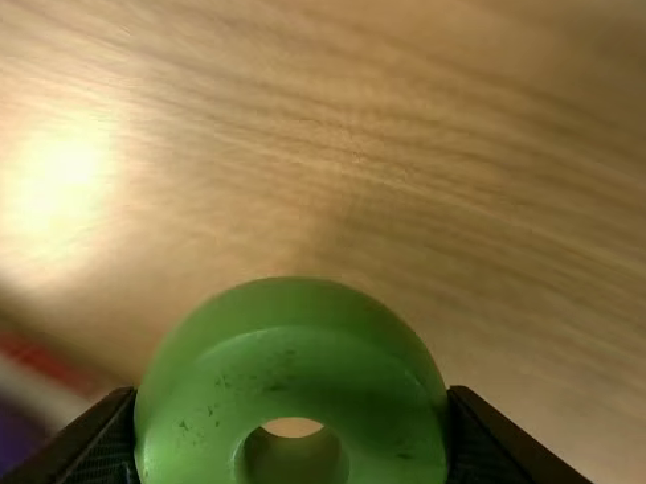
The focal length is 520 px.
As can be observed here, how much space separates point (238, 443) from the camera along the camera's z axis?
7.8 centimetres

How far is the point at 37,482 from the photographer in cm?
6.0

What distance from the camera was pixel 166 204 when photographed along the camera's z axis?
0.454 ft

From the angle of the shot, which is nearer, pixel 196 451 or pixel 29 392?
pixel 196 451

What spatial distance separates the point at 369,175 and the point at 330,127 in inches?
0.65

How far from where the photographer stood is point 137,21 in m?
0.125

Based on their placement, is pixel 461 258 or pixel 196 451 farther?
pixel 461 258

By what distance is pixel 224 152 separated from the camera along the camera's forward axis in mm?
135

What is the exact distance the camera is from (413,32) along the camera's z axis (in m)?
0.127

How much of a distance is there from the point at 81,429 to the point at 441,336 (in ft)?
0.341

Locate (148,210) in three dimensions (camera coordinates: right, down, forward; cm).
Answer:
(-4.8, -0.9, 13.9)

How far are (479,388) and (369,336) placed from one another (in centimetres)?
9.2

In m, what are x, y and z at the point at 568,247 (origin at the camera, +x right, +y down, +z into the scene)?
(0.067, 0.002, 0.144)

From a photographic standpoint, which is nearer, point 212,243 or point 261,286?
point 261,286

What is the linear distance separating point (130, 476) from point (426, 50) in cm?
11.4

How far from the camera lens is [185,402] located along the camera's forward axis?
76mm

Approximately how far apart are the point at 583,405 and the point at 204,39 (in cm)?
15.0

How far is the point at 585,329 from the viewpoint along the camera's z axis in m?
0.151

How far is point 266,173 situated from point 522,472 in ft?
0.310

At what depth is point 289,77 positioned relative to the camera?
0.129 metres

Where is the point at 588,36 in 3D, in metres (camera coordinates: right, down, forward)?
(0.065, -0.051, 0.128)
